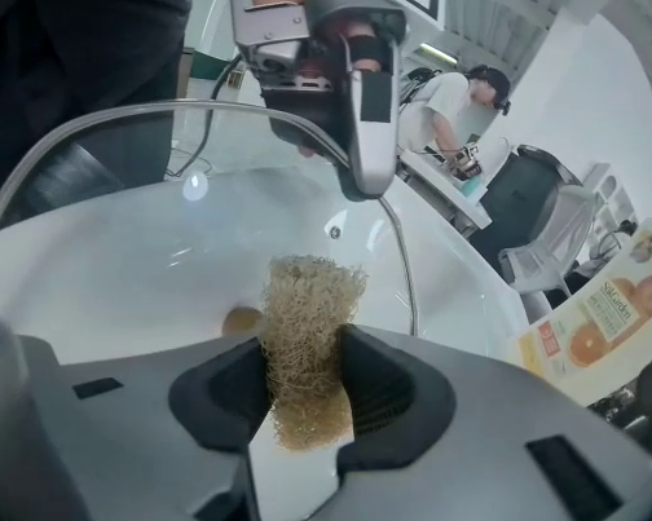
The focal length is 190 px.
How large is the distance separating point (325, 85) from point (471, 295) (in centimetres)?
32.7

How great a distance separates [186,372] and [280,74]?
194mm

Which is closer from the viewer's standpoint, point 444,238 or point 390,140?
point 390,140

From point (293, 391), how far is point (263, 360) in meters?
0.03

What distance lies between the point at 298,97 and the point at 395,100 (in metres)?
0.09

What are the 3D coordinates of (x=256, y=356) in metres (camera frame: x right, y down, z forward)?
(-0.033, 0.047, 0.089)

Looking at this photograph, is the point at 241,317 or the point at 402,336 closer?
the point at 402,336

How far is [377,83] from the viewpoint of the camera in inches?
3.22

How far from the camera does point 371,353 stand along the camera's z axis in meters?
0.08

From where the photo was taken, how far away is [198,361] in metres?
0.06

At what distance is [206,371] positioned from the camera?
0.06 meters

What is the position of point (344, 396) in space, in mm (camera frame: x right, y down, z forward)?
(12, 83, 110)

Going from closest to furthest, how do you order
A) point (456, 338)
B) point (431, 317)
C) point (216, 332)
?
point (216, 332), point (456, 338), point (431, 317)

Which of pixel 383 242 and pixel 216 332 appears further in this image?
pixel 383 242

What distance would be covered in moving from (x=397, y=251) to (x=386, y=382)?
26.8 cm

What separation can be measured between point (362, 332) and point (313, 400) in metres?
0.05

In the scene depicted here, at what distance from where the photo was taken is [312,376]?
0.10 m

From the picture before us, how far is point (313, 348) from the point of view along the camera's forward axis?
0.317ft

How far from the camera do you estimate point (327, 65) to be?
101mm

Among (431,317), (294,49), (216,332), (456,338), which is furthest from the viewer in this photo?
(431,317)

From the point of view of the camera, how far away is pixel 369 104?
0.09 metres

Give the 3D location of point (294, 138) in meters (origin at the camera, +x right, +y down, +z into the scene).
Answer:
(-0.026, -0.101, 0.141)

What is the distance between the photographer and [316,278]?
0.340 ft
